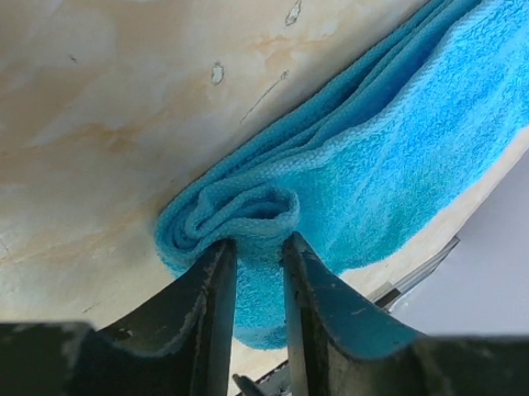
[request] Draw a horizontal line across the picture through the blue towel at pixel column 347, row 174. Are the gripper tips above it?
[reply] No.
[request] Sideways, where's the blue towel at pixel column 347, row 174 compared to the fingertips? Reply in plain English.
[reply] Looks like 3.0 centimeters right.
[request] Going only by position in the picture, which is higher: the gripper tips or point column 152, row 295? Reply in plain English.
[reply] In the picture, the gripper tips appear higher than point column 152, row 295.
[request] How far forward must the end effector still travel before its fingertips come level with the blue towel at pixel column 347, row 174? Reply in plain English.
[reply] Roughly 2.2 centimeters ahead of the tips.
